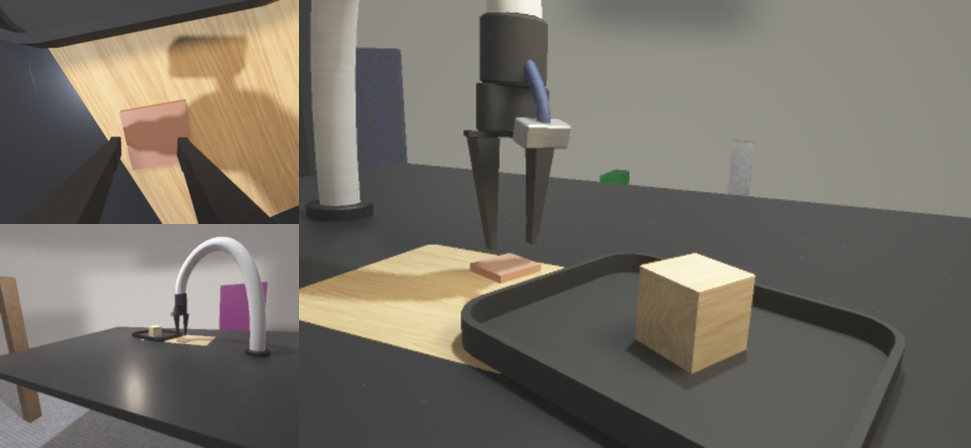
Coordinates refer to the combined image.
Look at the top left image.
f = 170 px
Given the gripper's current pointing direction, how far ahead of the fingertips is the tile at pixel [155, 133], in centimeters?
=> 2.1cm.
